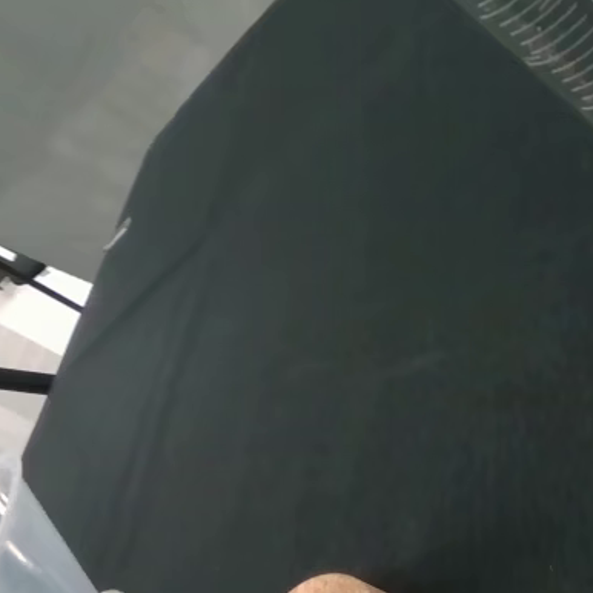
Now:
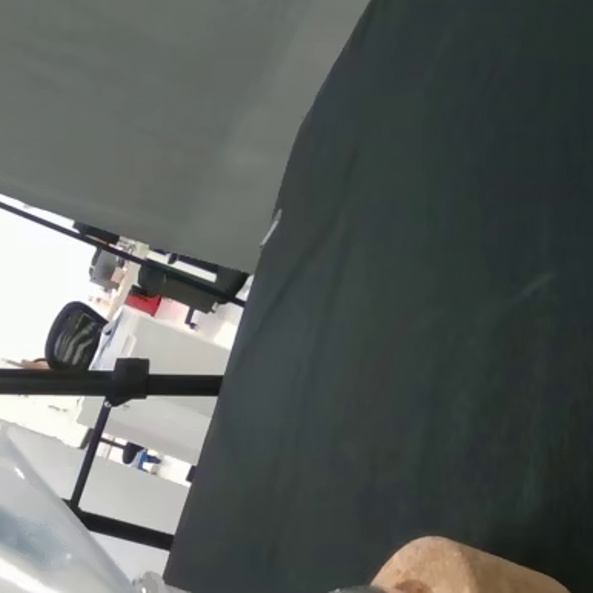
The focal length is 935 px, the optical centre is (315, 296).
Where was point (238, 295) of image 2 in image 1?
[40, 282]
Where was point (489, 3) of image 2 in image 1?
[382, 88]
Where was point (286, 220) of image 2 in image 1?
[135, 233]
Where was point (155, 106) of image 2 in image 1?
[8, 90]
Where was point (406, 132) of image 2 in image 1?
[287, 183]
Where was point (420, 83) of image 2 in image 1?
[304, 140]
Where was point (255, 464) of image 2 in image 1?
[97, 473]
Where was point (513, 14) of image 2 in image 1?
[408, 107]
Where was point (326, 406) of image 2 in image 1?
[188, 429]
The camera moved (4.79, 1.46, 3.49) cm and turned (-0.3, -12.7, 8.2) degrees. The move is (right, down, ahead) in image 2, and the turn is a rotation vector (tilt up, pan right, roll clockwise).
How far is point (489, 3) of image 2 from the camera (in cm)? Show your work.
Match in image 1: (382, 88)
Lens distortion: small
Without the rotation = (382, 88) rotated by (0.3, 12.7, -8.2) degrees = (564, 52)
Parallax in x = 564 - 489 = 75 px
Pixels from centre = 564 - 315 = 249 px
Depth = (focal length × move right - pixels from centre × move ahead) / parallax = (935 × 4.79 - 249 × 3.49) / 75 = (4478.65 - 869.01) / 75 = 3609.64 / 75 = 48.1 cm
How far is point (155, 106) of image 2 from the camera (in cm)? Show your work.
Match in image 1: (8, 90)
Lens distortion: small
Without the rotation = (8, 90) rotated by (0.3, 12.7, -8.2) degrees = (200, 124)
Parallax in x = 200 - 155 = 45 px
Pixels from centre = 200 - 315 = -115 px
Depth = (focal length × move right - pixels from centre × move ahead) / parallax = (935 × 4.79 - (-115) × 3.49) / 45 = (4478.65 - (-401.35)) / 45 = 4880 / 45 = 108.4 cm
